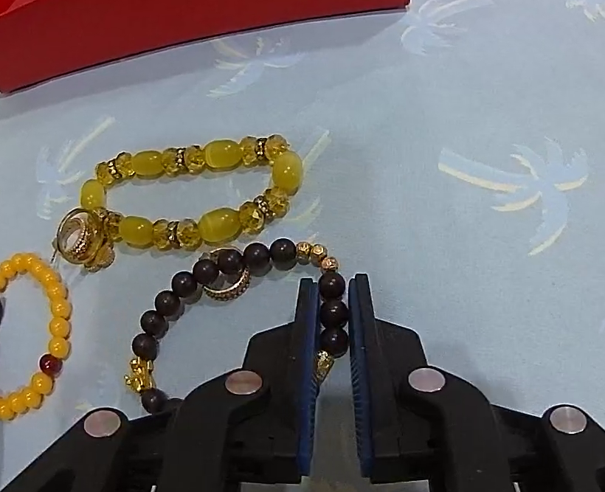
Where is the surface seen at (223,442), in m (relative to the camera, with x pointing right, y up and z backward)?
(-0.013, -0.032, -0.068)

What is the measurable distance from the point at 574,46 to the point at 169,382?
0.20 metres

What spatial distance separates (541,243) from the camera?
0.406 ft

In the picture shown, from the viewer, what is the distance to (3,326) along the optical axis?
15.2 cm

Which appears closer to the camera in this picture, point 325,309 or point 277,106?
point 325,309

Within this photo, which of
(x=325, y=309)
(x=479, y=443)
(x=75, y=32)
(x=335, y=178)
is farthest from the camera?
(x=75, y=32)

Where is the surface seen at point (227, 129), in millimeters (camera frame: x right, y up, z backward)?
(-29, 44, -169)

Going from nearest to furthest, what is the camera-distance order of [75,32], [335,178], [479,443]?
[479,443]
[335,178]
[75,32]

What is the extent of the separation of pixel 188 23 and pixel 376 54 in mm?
88

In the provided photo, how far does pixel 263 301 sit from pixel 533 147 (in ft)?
0.33

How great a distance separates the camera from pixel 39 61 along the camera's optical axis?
201 millimetres

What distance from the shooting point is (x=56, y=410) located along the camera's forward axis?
0.13 m

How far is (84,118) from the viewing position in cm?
19.3

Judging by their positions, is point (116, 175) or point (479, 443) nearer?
point (479, 443)

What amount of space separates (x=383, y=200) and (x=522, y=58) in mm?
85

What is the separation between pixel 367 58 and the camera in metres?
0.17

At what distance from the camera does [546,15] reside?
0.16 m

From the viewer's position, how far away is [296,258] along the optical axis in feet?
0.46

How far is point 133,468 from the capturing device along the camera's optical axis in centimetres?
7.0

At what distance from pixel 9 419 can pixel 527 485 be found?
0.533 feet

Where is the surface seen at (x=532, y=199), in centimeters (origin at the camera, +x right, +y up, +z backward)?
(7.2, 1.3, -13.0)

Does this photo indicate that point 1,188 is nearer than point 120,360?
No

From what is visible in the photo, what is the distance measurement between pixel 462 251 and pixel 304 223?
0.05 meters
